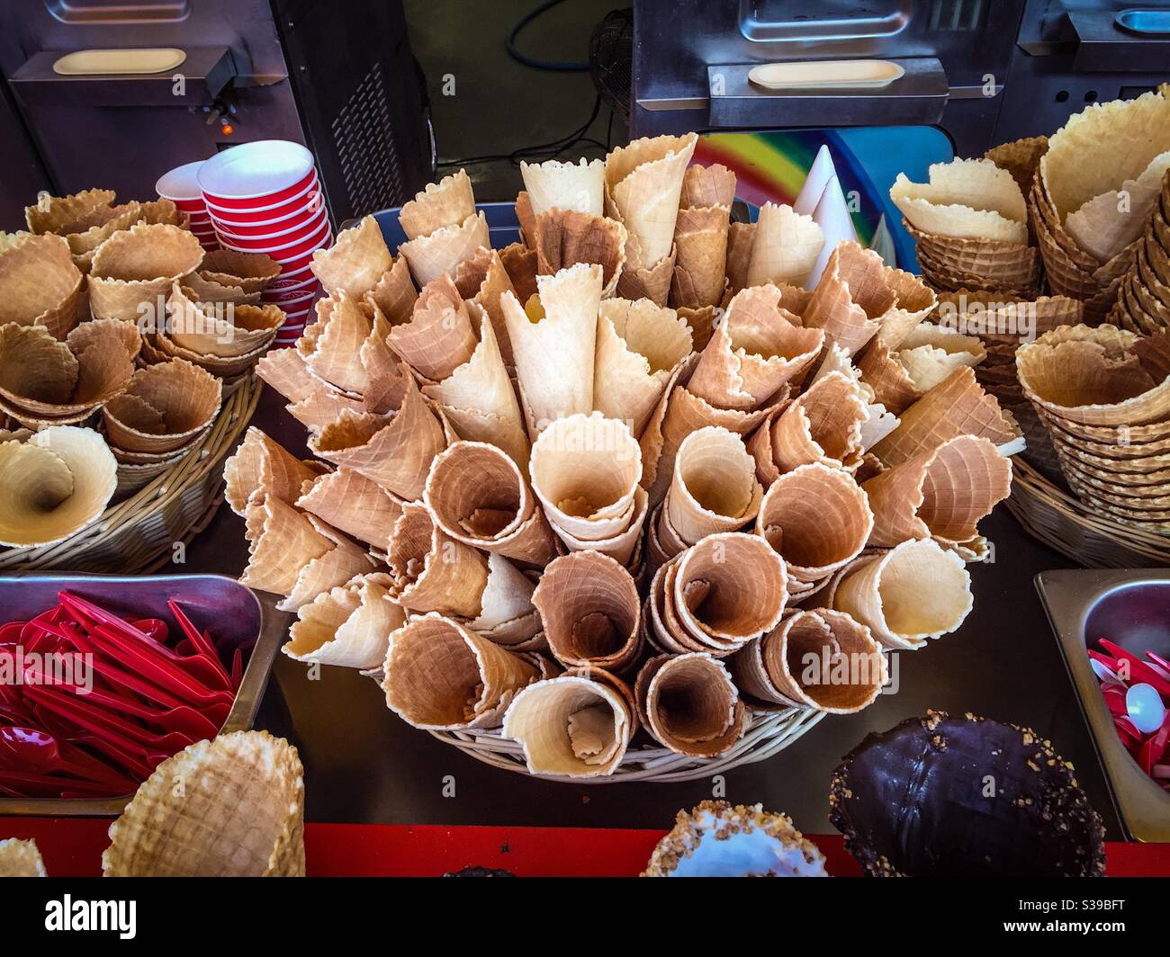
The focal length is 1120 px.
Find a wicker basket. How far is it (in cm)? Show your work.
Pixel: (652, 761)
Endpoints: (431, 732), (823, 715)
Apparent size = √((823 - 431)² + (732 - 715)²) = 392 px
Actual size ≈ 21.2 cm
Distance = focal length · actual size / apparent size = 1120 · 21.2 / 392 = 60.6 cm
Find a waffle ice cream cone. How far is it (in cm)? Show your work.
Pixel: (217, 813)
Endpoints: (102, 855), (303, 785)
Apparent size = √((303 - 102)² + (855 - 785)²) = 213 px
Actual size ≈ 10.8 cm
Distance = focal length · actual size / apparent size = 1120 · 10.8 / 213 = 56.8 cm
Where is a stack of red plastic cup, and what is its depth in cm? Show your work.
Pixel: (270, 217)
Endpoints: (245, 144), (303, 329)
Apparent size = √((303 - 245)² + (329 - 144)²) = 194 px
Actual size ≈ 15.6 cm
Distance = focal length · actual size / apparent size = 1120 · 15.6 / 194 = 90.1 cm
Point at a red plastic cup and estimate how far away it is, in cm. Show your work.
Pixel: (256, 174)
Endpoints: (199, 186), (312, 164)
Apparent size = √((312 - 199)² + (186 - 164)²) = 115 px
Actual size ≈ 9.2 cm
Distance = focal length · actual size / apparent size = 1120 · 9.2 / 115 = 89.6 cm
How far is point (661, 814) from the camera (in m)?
0.65
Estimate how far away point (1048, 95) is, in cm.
111.1
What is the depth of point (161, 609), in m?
0.73
